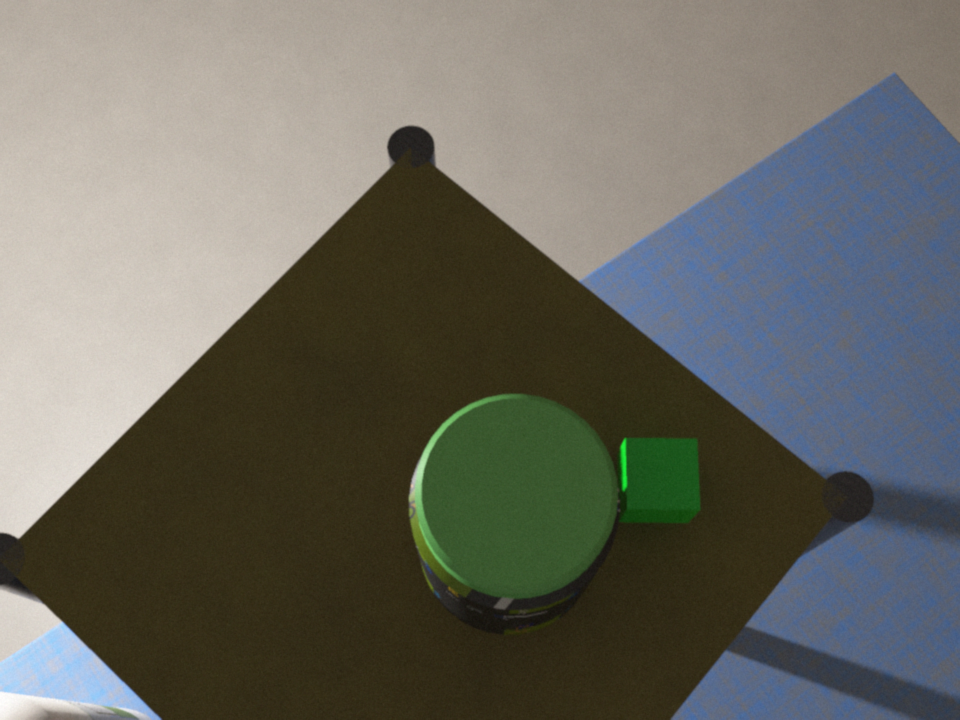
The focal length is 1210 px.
Operator: Please determine how far apart the block seen at (658, 480) and the jar seen at (513, 512) are. (Unit: centimetres) A rough figure will do. Spell it out.
Robot: ten centimetres
Operator: Please determine how far apart the spot at pixel (103, 717) and the spot at pixel (641, 244) are. (Unit: centimetres) A rough figure will do. Spell it out.
Robot: fifty-three centimetres
Operator: Please determine how far apart the spot at pixel (294, 568) and the spot at pixel (17, 432) are. (Unit: centimetres) A rough figure will do. Spell it out.
Robot: one hundred twenty-three centimetres
Operator: Please determine how far apart the spot at pixel (779, 516) and the spot at pixel (192, 561) are. (Unit: centimetres) A rough figure will do. Spell it out.
Robot: twenty-two centimetres
Operator: How far does the spot at pixel (641, 244) lie from the point of view of this shot, in centimetres? A rough figure will do. Spell it out.
Robot: ninety-seven centimetres
Operator: Tell me the distance from the viewpoint to the spot at pixel (192, 561). (Unit: centimetres) A rough figure will do. Spell it out.
Robot: forty-six centimetres
